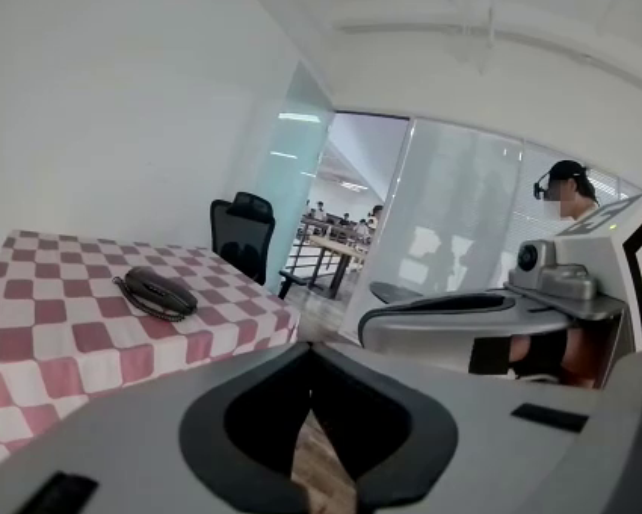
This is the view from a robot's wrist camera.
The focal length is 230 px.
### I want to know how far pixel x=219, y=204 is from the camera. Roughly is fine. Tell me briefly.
About 1.4 metres from the camera.

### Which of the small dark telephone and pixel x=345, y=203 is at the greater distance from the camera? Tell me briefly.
My answer is pixel x=345, y=203.

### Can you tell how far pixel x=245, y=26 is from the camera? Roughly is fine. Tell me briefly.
Somewhere near 1.1 metres.

